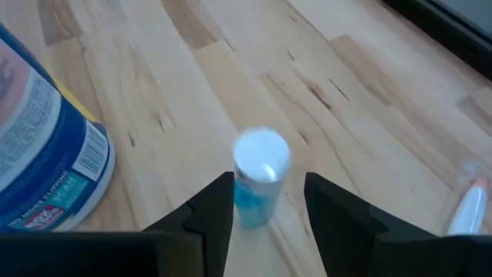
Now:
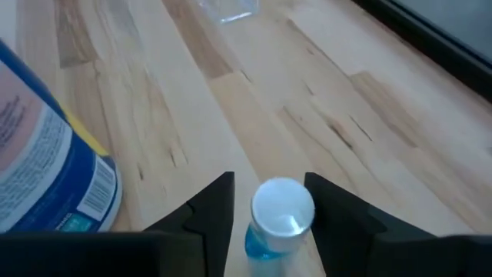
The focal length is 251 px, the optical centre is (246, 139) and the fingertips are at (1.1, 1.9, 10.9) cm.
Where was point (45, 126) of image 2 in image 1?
[35, 88]
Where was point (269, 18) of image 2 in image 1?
out of view
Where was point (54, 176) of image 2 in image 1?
[48, 135]
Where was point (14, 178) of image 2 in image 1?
[11, 134]
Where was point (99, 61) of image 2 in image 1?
[84, 36]
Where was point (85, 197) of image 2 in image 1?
[79, 157]
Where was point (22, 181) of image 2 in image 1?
[19, 136]
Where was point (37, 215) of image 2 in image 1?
[37, 169]
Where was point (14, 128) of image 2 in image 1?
[6, 88]
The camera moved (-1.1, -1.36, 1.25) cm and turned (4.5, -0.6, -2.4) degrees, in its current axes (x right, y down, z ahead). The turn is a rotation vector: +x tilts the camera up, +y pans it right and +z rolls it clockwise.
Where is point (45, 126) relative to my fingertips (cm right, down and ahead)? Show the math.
Match in image 1: (35, 88)
Lens distortion: small
With the camera's turn undone = (35, 88) rotated by (-4.5, 0.6, 2.4) degrees = (44, 100)
Disparity in y = 100 − 126 = -26 px
Pixels from centre = 100 − 139 = -39 px
Depth = (focal length × move down − pixels from centre × move ahead) ÷ disparity = (251 × (-1.36) − (-39) × 1.25) ÷ (-26) = (-341.36 − (-48.75)) ÷ (-26) = -292.61 ÷ (-26) = 11.3 cm
Right of the camera = (x − centre x) × depth ÷ focal length = (45 − 246) × 11.3 ÷ 251 = -9.0 cm
Down from the camera = (y − centre y) × depth ÷ focal length = (126 − 139) × 11.3 ÷ 251 = -0.6 cm
Offset = (right, down, depth) − fingertips = (-9.0, -0.6, 11.3) − (1.1, 1.9, 10.9) = (-10.1, -2.5, 0.4) cm
Is that point where the fingertips would close? no
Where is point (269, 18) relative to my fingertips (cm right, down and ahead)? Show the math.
Match in image 1: out of view, so can't triangulate
Depth by eye ≈ 30.8 cm
Right of the camera = (x − centre x) × depth ÷ focal length = (269 − 246) × 30.8 ÷ 251 = 2.8 cm
Down from the camera = (y − centre y) × depth ÷ focal length = (18 − 139) × 30.8 ÷ 251 = -14.8 cm
Offset = (right, down, depth) − fingertips = (2.8, -14.8, 30.8) − (1.1, 1.9, 10.9) = (1.7, -16.7, 19.9) cm
Is that point where the fingertips would close? no
